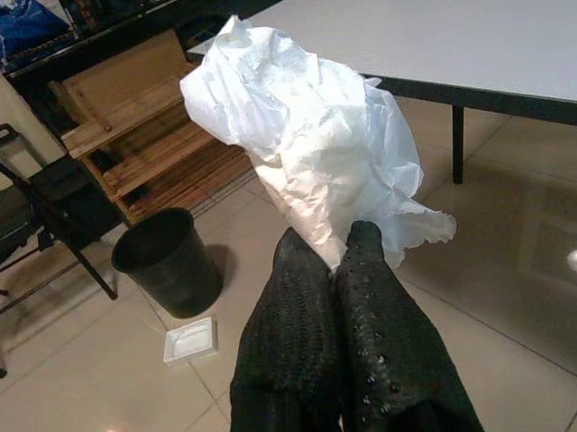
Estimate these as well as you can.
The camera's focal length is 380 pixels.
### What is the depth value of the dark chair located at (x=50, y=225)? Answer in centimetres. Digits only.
114.7

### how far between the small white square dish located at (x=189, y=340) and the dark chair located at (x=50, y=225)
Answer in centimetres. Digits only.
56.9

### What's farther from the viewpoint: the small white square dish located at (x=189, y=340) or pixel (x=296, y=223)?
small white square dish located at (x=189, y=340)

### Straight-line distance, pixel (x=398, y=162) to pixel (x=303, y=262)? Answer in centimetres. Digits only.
4.1

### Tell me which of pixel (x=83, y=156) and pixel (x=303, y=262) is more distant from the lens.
pixel (x=83, y=156)

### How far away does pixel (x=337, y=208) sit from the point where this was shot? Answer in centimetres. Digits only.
8.3

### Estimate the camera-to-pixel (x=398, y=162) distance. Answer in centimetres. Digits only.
9.8

